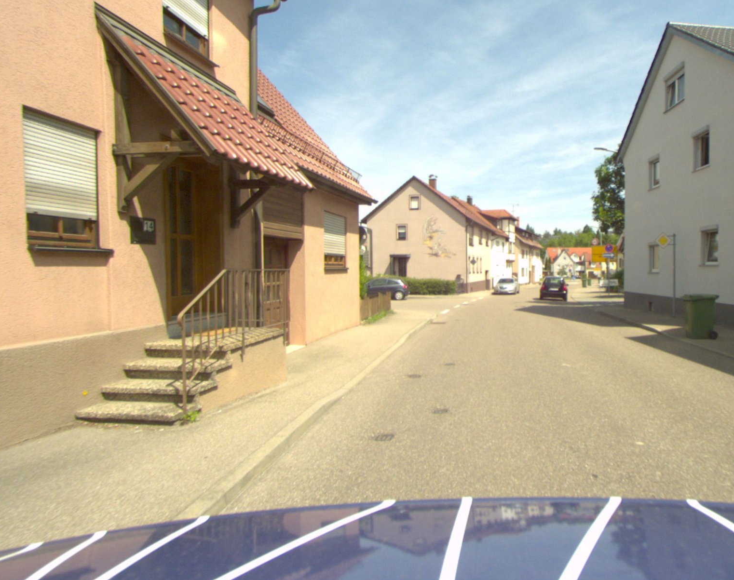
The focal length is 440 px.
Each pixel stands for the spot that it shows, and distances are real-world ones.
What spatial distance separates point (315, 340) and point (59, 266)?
5.60 m

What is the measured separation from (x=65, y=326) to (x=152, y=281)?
3.38 feet

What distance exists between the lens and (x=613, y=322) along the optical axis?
14288 millimetres

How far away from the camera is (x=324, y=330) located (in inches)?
414

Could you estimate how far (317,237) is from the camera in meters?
10.1

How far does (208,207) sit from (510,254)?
51902 millimetres

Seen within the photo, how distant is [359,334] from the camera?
11.8 metres

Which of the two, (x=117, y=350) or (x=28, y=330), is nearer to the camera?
(x=28, y=330)

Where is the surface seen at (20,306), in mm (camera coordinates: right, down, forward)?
(-2837, 135, 4563)

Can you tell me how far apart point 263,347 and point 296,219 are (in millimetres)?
3713

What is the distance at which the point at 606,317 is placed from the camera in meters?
15.7

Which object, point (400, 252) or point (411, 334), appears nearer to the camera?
point (411, 334)

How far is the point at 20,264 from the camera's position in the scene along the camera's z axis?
459 cm

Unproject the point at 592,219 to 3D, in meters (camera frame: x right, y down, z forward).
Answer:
(12.24, -3.80, 21.56)

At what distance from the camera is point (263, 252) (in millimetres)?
8829

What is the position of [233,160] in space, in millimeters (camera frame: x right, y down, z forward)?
(-1399, -1456, 5351)

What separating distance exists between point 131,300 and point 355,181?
7.75 metres

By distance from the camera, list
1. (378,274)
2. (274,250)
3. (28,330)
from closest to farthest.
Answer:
1. (28,330)
2. (274,250)
3. (378,274)

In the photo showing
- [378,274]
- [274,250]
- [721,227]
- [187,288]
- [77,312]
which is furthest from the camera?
[378,274]

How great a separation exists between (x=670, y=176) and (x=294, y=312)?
13084 millimetres

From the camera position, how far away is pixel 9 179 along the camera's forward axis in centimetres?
449

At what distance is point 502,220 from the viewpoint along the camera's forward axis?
5281cm

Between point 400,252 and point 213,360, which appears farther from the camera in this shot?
point 400,252
